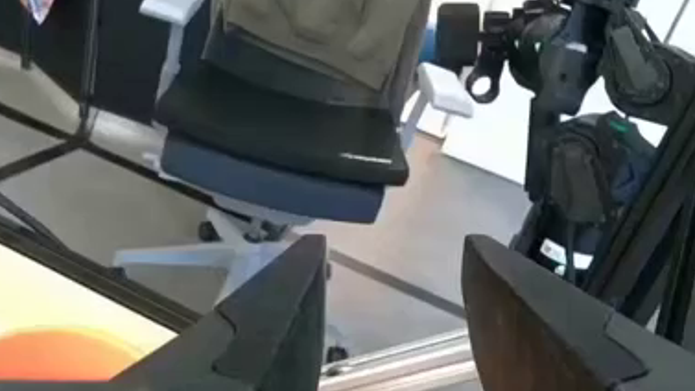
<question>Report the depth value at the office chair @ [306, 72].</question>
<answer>5.1 feet.</answer>
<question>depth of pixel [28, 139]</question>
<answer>7.1 feet.</answer>
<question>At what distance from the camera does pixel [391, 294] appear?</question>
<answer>6.3 feet.</answer>
